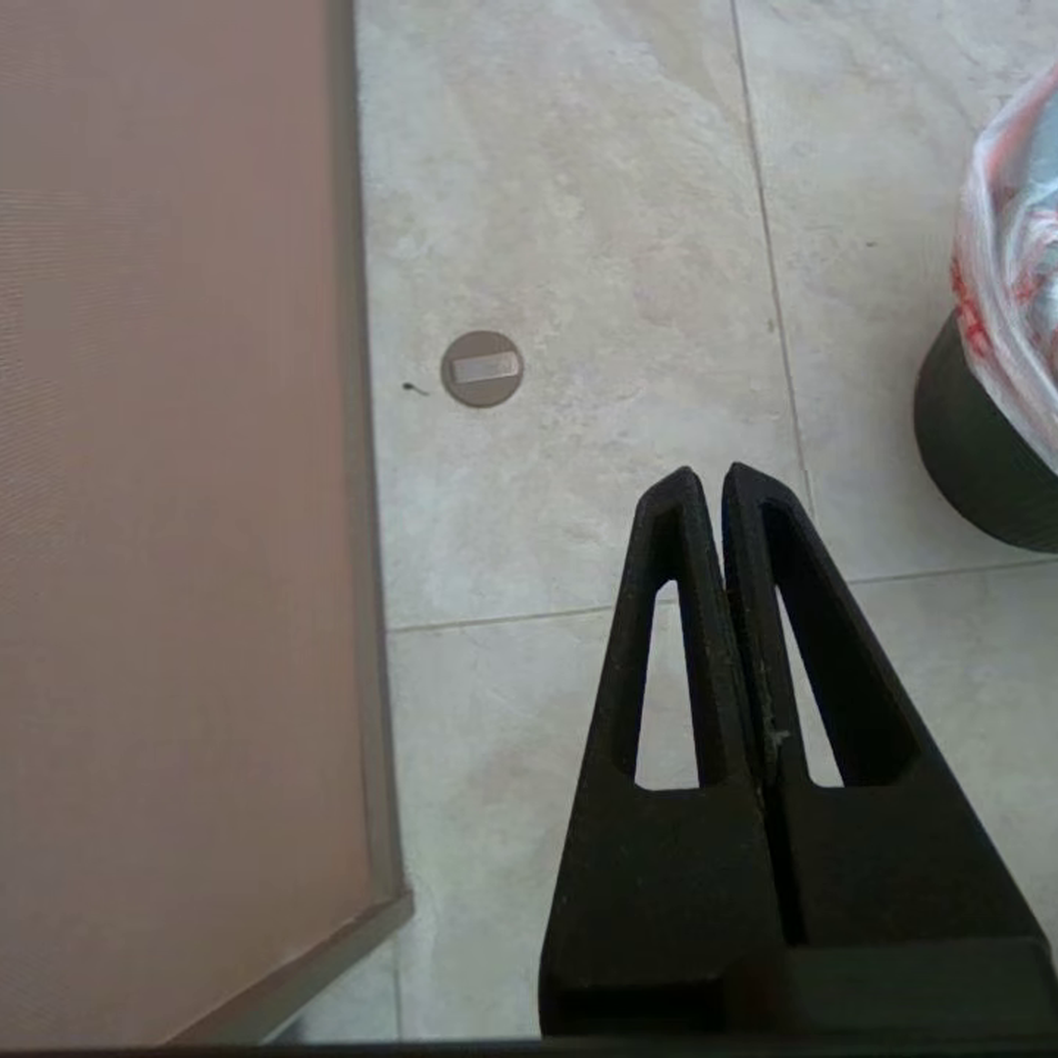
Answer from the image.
How wide is the small round metal floor plug where the fingers would close on it? Reply in plain English.
My estimate is 5.9 cm.
For this photo, is the small round dark grey-black bin or the small round metal floor plug closer to the camera? Reply in plain English.
The nearer one is the small round dark grey-black bin.
How distant is the small round dark grey-black bin at pixel x=1029, y=509 from the small round metal floor plug at pixel x=481, y=369? Reply in plain English.
About 38.7 cm.
